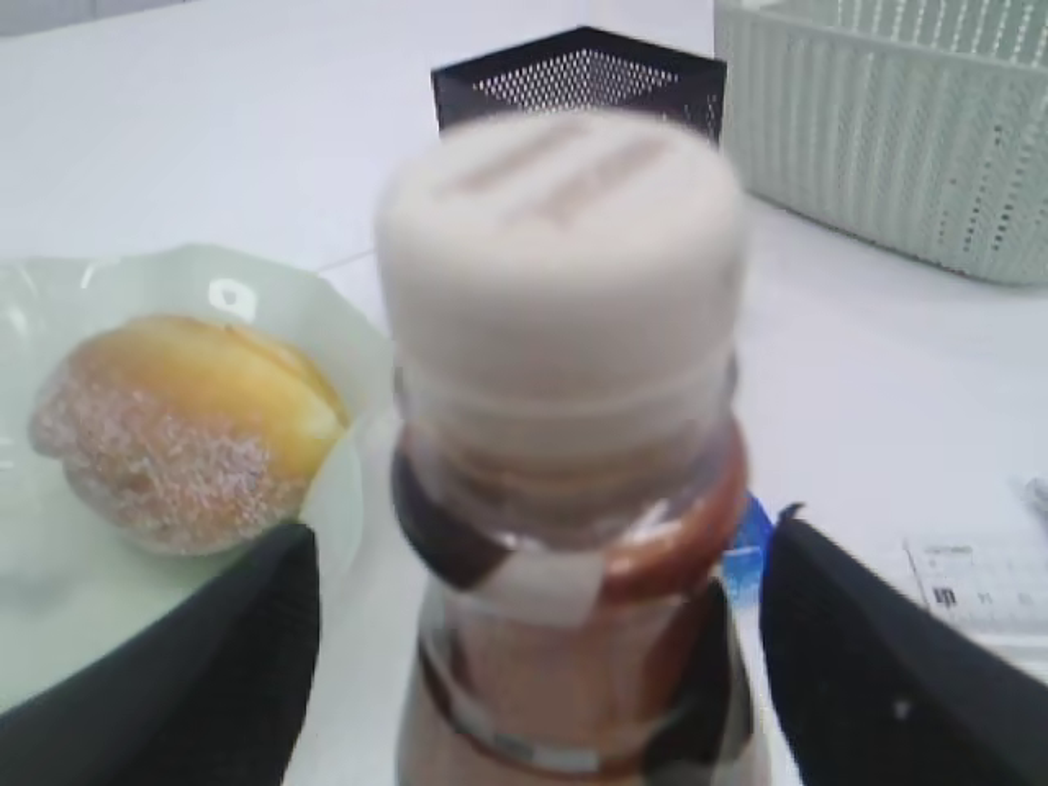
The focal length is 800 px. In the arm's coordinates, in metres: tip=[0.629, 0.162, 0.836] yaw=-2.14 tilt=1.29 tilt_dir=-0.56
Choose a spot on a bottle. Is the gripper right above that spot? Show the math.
Bottle: pixel (580, 547)
Going straight down, the gripper lands: below the image
Gap right in the image ≈ 0.005 m
Gap up in the image ≈ -0.029 m (measured in the arm's xy plane; from this camera angle, the point appears above the landing spot)
Image right, in the arm's axes = (cos(yaw), sin(yaw)) = (cos(-2.14), sin(-2.14)) = (-0.539, -0.842)
Image up, in the arm's axes = (-sin(yaw), cos(yaw)) = (0.842, -0.539)
Move = gap right × image right + gap up × image up = 0.005 × (-0.539, -0.842) + (-0.029) × (0.842, -0.539) = (-0.027, 0.011) m
New position = tip + move = (0.629, 0.162) + (-0.027, 0.011) = (0.602, 0.173) m
Distance to move = √((-0.027)² + 0.011²) = 0.029 m
Lined up (within 0.02 m)? 0.029 ≥ 0.02, so no
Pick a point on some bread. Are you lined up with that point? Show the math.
Bread: pixel (190, 426)
Going straight down, the gripper lands: below the image
Gap right in the image ≈ -0.089 m
Gap up in the image ≈ 0.078 m
Image right, in the arm's axes = (cos(yaw), sin(yaw)) = (cos(-2.14), sin(-2.14)) = (-0.539, -0.842)
Image up, in the arm's axes = (-sin(yaw), cos(yaw)) = (0.842, -0.539)
Move = gap right × image right + gap up × image up = -0.089 × (-0.539, -0.842) + 0.078 × (0.842, -0.539) = (0.114, 0.033) m
New position = tip + move = (0.629, 0.162) + (0.114, 0.033) = (0.743, 0.195) m
Distance to move = √(0.114² + 0.033²) = 0.119 m
Lined up (within 0.02 m)? 0.119 ≥ 0.02, so no
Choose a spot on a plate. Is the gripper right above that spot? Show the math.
Plate: pixel (82, 590)
Going straight down, the gripper lands: below the image
Gap right in the image ≈ -0.138 m
Gap up in the image ≈ 0.075 m
Image right, in the arm's axes = (cos(yaw), sin(yaw)) = (cos(-2.14), sin(-2.14)) = (-0.539, -0.842)
Image up, in the arm's axes = (-sin(yaw), cos(yaw)) = (0.842, -0.539)
Move = gap right × image right + gap up × image up = -0.138 × (-0.539, -0.842) + 0.075 × (0.842, -0.539) = (0.138, 0.076) m
New position = tip + move = (0.629, 0.162) + (0.138, 0.076) = (0.767, 0.238) m
Distance to move = √(0.138² + 0.076²) = 0.158 m
Lined up (within 0.02 m)? 0.158 ≥ 0.02, so no
